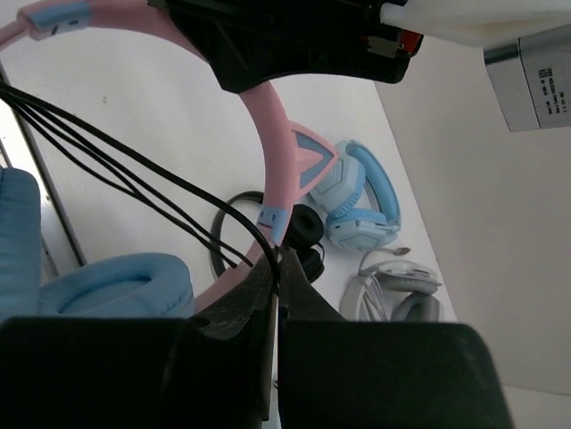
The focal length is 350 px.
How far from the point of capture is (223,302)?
0.282 ft

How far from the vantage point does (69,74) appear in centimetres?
38.4

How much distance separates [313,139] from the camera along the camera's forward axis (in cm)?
23.4

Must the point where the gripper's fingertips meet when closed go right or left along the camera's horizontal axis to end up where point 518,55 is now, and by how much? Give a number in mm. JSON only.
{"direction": "right", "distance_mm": 71}

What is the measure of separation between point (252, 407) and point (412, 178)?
0.828 meters

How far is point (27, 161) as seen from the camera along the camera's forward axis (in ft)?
1.141

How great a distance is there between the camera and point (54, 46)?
381mm

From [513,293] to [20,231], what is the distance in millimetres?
878

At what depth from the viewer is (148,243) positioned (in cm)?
40.6

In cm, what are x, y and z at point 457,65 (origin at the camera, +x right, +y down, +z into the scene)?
(32.9, -29.3, 69.6)

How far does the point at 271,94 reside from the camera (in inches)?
8.08

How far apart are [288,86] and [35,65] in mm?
373

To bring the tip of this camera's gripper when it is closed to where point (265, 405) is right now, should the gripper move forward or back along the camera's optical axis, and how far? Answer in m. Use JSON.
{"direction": "back", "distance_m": 0.081}

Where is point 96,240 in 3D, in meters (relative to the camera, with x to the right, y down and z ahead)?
(-0.210, 0.031, 0.372)

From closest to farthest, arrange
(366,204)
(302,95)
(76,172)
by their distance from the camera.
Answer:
(76,172) → (302,95) → (366,204)

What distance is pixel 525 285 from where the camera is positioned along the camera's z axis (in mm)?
738

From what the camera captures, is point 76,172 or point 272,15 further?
point 76,172

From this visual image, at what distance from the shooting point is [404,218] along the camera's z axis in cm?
79.4

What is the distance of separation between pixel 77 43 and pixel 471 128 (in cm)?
69.2

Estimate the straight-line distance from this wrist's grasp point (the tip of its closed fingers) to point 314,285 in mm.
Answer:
431

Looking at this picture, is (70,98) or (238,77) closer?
(238,77)

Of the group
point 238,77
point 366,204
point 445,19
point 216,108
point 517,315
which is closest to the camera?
point 445,19

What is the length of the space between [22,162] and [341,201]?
0.390 m

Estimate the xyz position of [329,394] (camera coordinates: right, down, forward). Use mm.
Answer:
(3, 15, 29)

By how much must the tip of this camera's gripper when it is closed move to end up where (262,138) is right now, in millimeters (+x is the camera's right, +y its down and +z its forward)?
(-14, -65, 73)

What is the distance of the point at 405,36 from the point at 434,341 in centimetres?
10.1
